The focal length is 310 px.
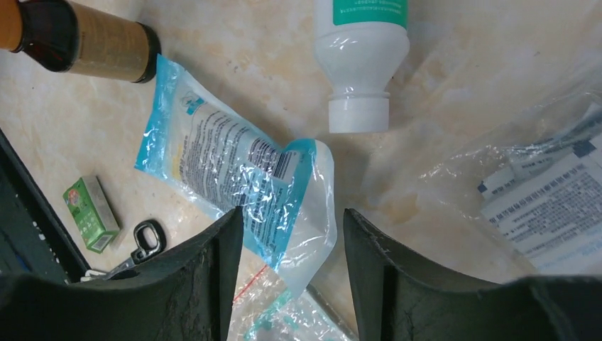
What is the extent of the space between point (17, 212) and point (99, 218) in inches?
7.40

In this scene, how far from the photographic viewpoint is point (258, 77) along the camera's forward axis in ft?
0.65

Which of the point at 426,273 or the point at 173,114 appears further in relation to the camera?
the point at 173,114

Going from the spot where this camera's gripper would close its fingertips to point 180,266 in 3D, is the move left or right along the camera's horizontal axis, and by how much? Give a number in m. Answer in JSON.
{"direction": "left", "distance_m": 0.027}

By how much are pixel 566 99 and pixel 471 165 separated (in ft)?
0.15

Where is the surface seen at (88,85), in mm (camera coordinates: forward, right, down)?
(277, -194, -79)

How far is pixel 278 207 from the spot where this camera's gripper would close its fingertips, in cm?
3.2

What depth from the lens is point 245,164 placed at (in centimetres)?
18.5

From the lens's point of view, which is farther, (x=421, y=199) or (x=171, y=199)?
(x=171, y=199)

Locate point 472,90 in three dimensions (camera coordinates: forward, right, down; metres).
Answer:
(0.148, 0.083, -0.040)

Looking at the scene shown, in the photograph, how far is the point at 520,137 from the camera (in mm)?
141

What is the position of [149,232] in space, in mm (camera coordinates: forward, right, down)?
(266, -132, 52)

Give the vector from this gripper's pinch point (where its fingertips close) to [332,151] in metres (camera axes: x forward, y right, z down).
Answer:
(0.034, 0.023, -0.033)

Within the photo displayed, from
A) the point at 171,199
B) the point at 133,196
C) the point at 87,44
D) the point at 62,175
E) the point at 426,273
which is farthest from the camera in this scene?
the point at 62,175

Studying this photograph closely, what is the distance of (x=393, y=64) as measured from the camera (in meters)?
0.14

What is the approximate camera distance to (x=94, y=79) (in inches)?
10.74

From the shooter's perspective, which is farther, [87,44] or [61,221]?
[61,221]

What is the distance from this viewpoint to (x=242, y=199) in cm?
19.3

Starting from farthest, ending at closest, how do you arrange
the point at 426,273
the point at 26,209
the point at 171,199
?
the point at 26,209 > the point at 171,199 > the point at 426,273

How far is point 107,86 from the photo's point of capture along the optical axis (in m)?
0.27

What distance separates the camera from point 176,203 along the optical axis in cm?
24.7

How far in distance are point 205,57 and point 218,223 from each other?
143 millimetres

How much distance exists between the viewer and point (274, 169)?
0.17 meters

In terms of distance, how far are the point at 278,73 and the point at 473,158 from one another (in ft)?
0.40

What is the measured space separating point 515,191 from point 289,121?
12.4 cm

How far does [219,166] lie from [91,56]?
0.345ft

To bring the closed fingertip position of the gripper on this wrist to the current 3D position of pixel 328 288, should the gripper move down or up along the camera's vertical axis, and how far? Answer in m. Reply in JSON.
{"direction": "down", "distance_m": 0.053}
